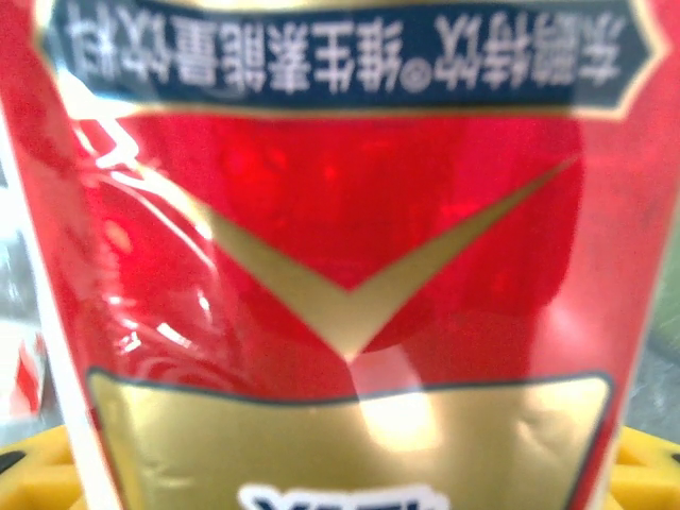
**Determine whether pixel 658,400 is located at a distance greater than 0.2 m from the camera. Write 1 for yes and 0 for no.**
1

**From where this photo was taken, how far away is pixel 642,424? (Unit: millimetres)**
270 mm.

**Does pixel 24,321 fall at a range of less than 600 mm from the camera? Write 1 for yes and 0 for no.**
1

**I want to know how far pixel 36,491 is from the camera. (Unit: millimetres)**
55 mm.

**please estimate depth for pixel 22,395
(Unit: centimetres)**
23.1 cm.

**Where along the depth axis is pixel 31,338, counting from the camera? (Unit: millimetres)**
242 mm.

